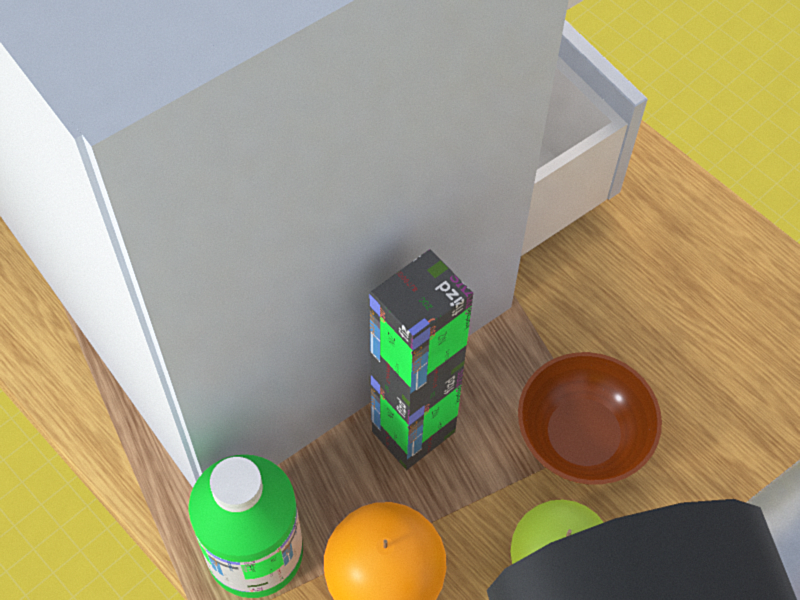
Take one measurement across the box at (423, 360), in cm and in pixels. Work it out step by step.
Actual size ≈ 5.9 cm
Opposite edges: (371, 360), (464, 360)
Size in pixels = 464 - 371 = 93 px
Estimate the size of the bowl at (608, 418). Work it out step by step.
Actual size ≈ 10.0 cm
Opposite edges: (518, 418), (661, 418)
Size in pixels = 661 - 518 = 143 px
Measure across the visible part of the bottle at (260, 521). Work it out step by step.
Actual size ≈ 6.2 cm
Opposite edges: (199, 542), (296, 510)
Size in pixels = √((296 - 199)² + (542 - 510)²) = 102 px
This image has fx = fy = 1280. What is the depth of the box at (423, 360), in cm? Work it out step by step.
Depth = focal length × actual size / size in pixels = 1280 × 5.9 / 93 = 81.2 cm
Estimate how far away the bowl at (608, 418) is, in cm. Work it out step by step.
Depth = focal length × actual size / size in pixels = 1280 × 10.0 / 143 = 89.5 cm
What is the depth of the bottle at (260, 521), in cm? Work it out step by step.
Depth = focal length × actual size / size in pixels = 1280 × 6.2 / 102 = 77.8 cm
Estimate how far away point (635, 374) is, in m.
0.909
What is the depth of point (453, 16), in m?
0.613
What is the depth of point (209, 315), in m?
0.680
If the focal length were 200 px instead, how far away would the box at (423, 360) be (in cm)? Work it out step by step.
Depth = focal length × actual size / size in pixels = 200 × 5.9 / 93 = 12.7 cm
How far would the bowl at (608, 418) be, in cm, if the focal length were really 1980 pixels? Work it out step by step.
Depth = focal length × actual size / size in pixels = 1980 × 10.0 / 143 = 138.5 cm
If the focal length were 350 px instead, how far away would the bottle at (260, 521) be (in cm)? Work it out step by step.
Depth = focal length × actual size / size in pixels = 350 × 6.2 / 102 = 21.3 cm
